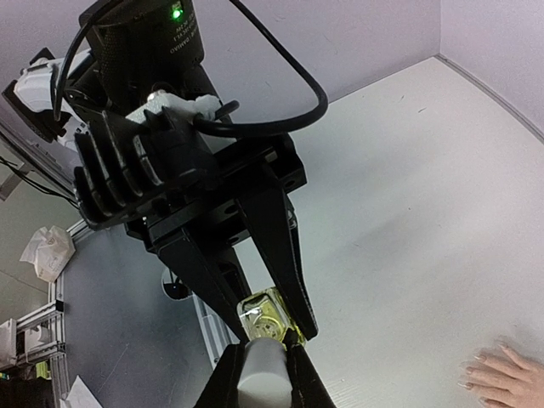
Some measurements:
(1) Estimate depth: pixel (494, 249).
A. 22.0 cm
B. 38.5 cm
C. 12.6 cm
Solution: B
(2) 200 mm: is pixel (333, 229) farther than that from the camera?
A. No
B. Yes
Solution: B
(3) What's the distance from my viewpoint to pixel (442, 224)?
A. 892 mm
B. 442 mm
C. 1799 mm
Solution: B
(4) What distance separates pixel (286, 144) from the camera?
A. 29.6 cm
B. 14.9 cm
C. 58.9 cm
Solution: B
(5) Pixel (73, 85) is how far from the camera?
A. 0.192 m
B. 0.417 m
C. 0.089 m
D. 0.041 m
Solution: A
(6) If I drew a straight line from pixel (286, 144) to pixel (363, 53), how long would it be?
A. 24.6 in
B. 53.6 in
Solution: A
